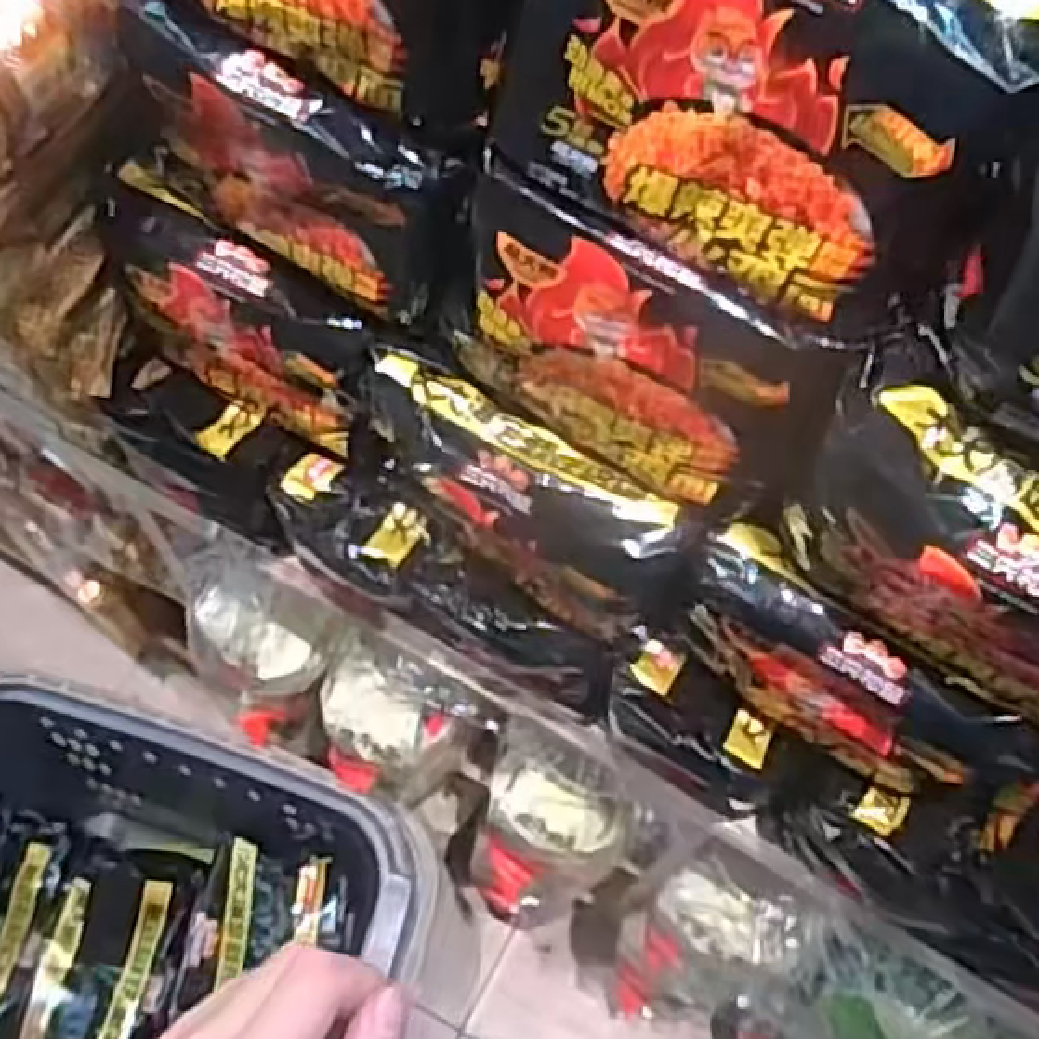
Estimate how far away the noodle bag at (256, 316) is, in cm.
69.9
